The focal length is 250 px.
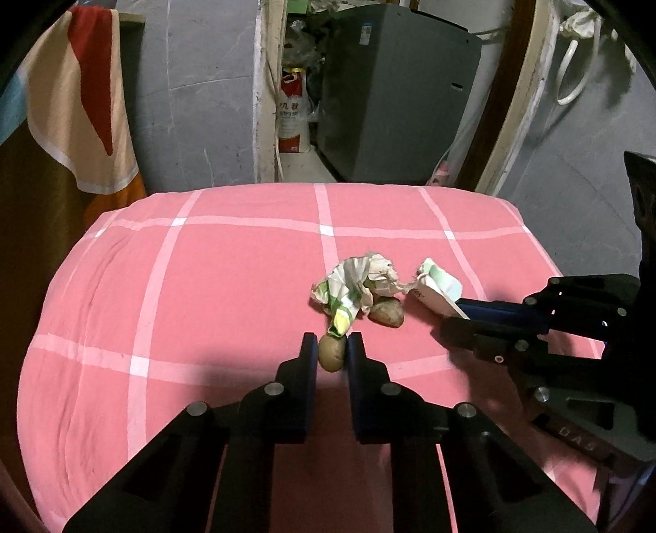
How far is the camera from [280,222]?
0.170 meters

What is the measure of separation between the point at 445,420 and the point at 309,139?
1502 millimetres

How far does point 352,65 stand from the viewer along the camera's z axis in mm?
713

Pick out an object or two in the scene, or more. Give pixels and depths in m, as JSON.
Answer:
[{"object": "crumpled wrapper", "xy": [357, 283], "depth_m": 0.117}, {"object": "pink checked bed", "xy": [205, 287], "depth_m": 0.125}]

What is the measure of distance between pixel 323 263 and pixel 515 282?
158 mm

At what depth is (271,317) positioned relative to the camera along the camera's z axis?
0.126 meters

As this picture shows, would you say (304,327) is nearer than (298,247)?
Yes

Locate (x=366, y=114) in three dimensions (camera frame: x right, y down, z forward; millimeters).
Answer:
(129, -570, 749)

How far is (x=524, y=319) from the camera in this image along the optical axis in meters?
0.102

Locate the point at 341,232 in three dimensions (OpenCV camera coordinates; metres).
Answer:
(0.008, -0.031, 0.177)

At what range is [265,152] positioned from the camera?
464mm

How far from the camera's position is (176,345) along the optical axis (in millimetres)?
101

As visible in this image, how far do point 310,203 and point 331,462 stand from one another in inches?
6.81

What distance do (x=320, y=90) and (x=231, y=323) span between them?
1401 millimetres

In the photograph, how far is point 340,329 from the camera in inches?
4.54

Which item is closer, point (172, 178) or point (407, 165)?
point (172, 178)

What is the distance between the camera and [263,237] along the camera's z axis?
0.518 feet

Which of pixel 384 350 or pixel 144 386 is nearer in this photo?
pixel 144 386
